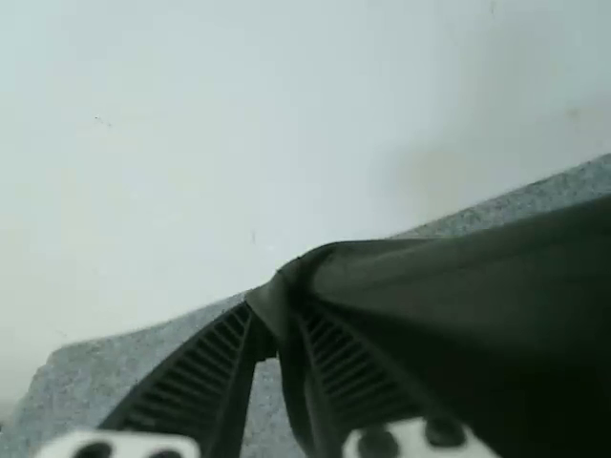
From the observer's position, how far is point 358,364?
9.8 cm

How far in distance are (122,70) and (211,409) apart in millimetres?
230

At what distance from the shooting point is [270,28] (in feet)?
0.78

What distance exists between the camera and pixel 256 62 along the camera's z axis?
251 mm

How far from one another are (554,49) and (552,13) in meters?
0.02

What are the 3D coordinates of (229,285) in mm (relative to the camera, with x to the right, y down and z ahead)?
(-66, 49, 379)

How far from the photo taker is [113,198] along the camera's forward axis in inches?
12.53

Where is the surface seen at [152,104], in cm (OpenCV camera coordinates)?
(-9.4, -7.8, 26.9)

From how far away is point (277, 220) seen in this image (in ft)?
1.08

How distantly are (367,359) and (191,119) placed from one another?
0.724ft

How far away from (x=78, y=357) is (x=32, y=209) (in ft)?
0.64

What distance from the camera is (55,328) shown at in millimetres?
426

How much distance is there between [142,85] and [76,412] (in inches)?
12.24

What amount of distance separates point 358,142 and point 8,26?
0.698 feet

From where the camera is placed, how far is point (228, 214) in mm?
327

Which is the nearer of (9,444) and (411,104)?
(411,104)

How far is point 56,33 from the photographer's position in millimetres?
240

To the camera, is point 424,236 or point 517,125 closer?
point 517,125

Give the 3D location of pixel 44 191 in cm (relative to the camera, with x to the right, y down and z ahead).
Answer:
(-18.8, -2.8, 31.3)

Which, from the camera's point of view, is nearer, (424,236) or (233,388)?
(233,388)

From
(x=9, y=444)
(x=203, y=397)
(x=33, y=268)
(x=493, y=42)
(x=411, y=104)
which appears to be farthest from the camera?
(x=9, y=444)

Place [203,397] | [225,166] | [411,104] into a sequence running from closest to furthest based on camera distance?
1. [203,397]
2. [411,104]
3. [225,166]

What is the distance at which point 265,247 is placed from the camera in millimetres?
349
